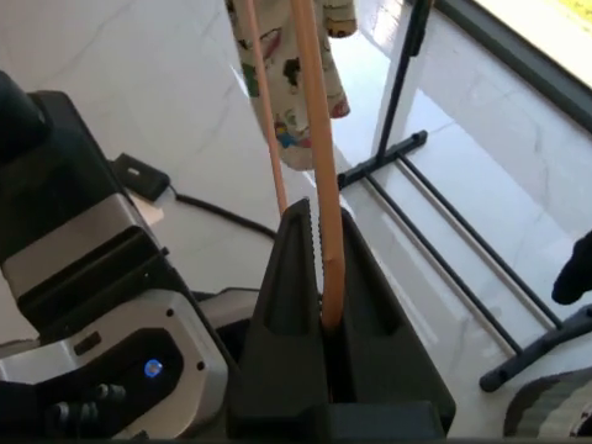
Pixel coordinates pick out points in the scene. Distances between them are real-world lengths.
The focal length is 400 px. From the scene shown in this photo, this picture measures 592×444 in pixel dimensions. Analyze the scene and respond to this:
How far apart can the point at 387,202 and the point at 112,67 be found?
111.4cm

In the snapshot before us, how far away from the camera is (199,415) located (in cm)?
34.7

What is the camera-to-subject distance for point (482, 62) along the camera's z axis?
53.58 inches

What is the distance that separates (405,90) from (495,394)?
0.94 meters

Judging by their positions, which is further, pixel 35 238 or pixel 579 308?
pixel 579 308

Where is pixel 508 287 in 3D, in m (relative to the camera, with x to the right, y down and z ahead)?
(0.557, 0.173, 1.066)

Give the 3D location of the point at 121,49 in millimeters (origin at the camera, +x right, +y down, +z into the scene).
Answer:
(-662, -652, 1475)

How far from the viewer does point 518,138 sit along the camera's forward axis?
48.15 inches

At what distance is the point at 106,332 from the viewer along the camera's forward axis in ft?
1.28

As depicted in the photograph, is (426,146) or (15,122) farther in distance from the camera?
(426,146)

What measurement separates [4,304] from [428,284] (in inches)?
49.85

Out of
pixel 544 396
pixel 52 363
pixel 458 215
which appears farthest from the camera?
pixel 458 215

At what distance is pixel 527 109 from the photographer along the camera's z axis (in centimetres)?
126.0

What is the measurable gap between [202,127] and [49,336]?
1020mm

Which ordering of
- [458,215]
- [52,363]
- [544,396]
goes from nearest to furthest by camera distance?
1. [52,363]
2. [544,396]
3. [458,215]

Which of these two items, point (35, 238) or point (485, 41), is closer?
point (35, 238)

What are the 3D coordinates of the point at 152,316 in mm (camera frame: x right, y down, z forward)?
(-143, 93, 389)

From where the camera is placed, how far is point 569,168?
3.821 ft

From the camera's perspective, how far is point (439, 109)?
1.30 metres

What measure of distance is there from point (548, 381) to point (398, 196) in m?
0.59

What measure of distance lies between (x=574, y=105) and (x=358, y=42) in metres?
0.70

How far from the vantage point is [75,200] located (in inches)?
17.22

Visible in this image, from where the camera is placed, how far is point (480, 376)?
3.231 feet
